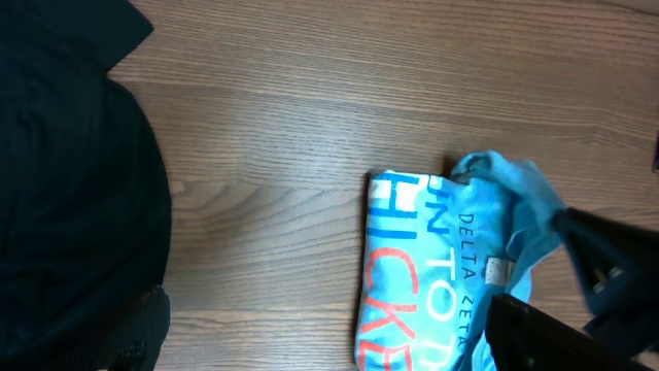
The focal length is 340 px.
<question>How far should you strafe to line up with the black garment seen at x=85, y=201?</question>
<answer>left 207 mm</answer>
<question>How far should the hand move laterally to line up with the cloth seen at x=460, y=235?</question>
<answer>right 134 mm</answer>
<question>Along the approach axis only, how far from the fingertips to the black garment seen at x=85, y=201?</question>
<answer>175 mm</answer>
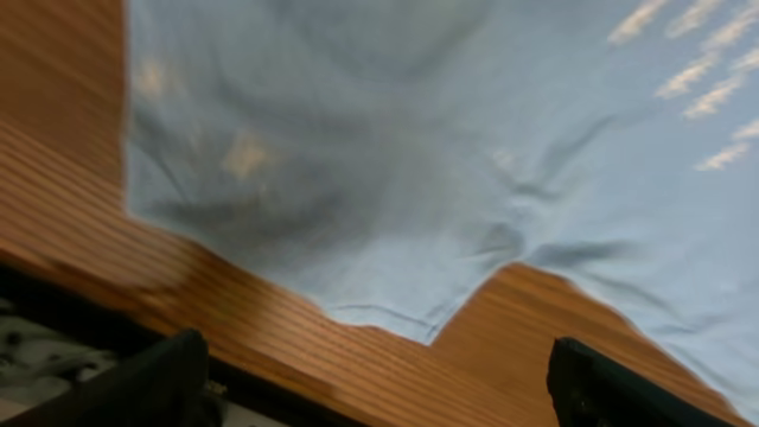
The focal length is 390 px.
<question>How far should you strafe to line up with the cloth seen at x=388, y=146?</question>
<answer>right 4 mm</answer>
<question>Along the approach axis only, how far from the fingertips to the cloth seen at x=388, y=146?</question>
<answer>119 mm</answer>
